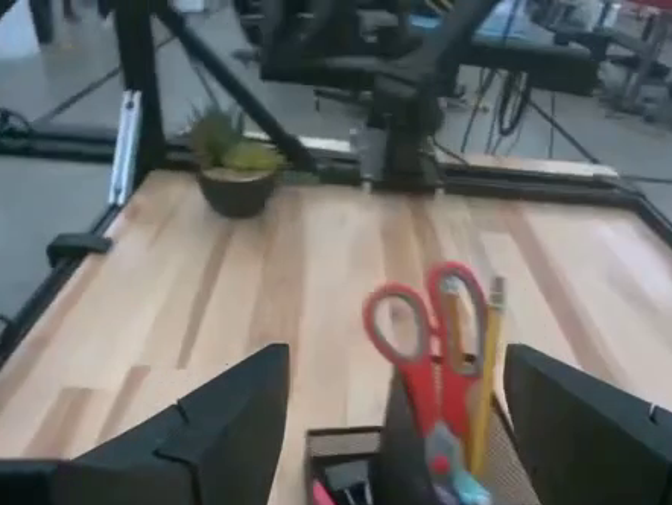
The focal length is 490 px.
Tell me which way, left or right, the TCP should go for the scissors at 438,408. right
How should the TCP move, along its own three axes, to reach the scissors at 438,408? 4.0 centimeters right / 11.9 centimeters down / 14.9 centimeters forward
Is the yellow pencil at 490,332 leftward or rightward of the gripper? right
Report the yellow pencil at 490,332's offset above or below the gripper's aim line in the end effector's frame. 7.4 centimeters down
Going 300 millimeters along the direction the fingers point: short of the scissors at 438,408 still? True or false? false
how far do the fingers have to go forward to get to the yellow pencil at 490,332 around 16.0 centimeters
